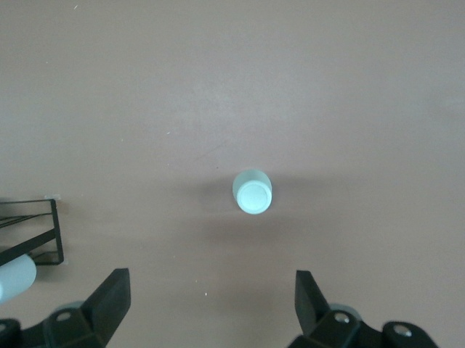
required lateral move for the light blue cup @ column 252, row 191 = right
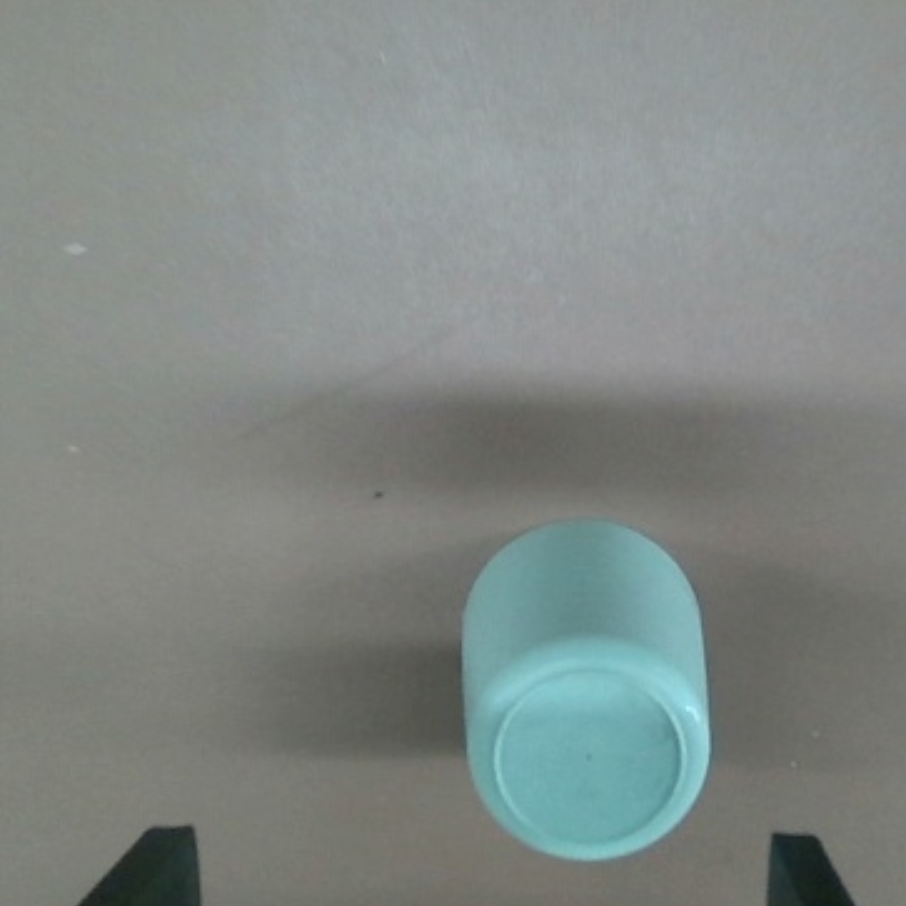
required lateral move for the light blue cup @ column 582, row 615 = right
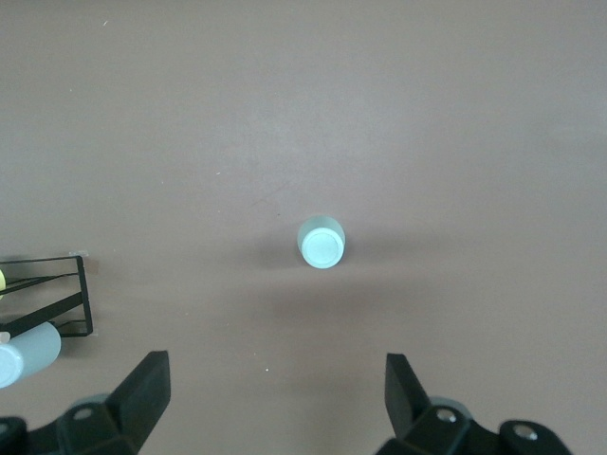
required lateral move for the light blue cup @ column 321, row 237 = right
